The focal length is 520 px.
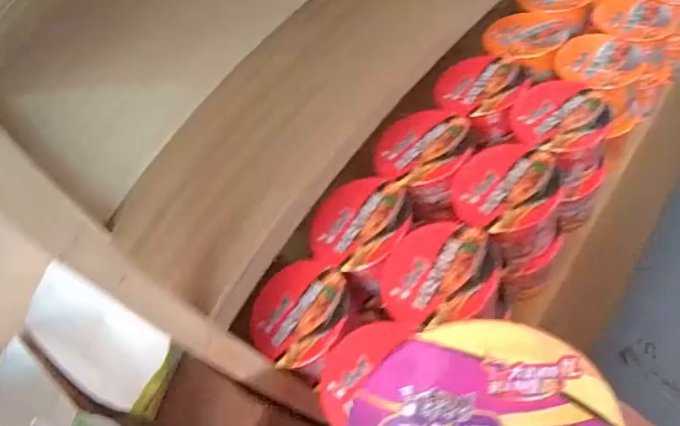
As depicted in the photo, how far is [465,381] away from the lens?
0.757 feet

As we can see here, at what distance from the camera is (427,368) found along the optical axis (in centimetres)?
24.0

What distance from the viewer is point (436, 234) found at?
599 mm

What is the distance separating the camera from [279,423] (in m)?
0.524

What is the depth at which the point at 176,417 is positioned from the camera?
1.775ft

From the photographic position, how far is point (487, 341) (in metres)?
0.236

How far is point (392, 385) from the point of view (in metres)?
0.243

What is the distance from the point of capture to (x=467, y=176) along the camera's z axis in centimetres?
62.8

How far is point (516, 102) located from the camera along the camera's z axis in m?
0.670
